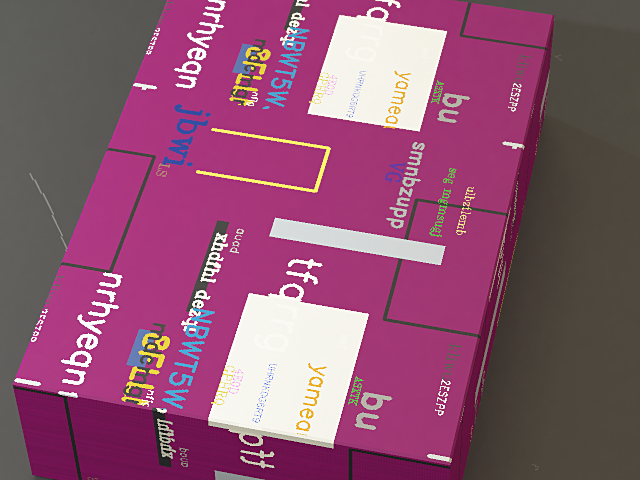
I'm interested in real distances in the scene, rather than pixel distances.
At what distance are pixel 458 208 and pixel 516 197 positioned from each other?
35 mm

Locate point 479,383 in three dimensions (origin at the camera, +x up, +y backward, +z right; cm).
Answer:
(-5.4, -78.6, 6.0)

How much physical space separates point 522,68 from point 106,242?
18.2 cm

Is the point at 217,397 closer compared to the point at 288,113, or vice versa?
the point at 217,397

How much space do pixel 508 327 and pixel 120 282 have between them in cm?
15.9

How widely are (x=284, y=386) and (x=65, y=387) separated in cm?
7.7

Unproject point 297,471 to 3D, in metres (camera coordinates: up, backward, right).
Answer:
(-0.082, -0.743, -0.008)

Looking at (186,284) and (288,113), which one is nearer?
(186,284)

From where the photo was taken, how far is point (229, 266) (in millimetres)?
775

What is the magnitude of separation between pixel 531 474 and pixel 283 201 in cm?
13.8

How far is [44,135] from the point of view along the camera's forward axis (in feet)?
2.949

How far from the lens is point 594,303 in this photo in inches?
32.90

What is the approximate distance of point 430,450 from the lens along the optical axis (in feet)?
2.366

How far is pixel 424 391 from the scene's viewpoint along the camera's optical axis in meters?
0.737

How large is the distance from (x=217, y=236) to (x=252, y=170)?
3.5cm

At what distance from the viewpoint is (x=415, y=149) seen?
811 mm

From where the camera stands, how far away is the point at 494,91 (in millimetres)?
830

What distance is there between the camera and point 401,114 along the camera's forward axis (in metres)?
0.823

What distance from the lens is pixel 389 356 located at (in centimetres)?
74.7

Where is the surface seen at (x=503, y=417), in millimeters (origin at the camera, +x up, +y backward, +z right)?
(-67, -801, 70)
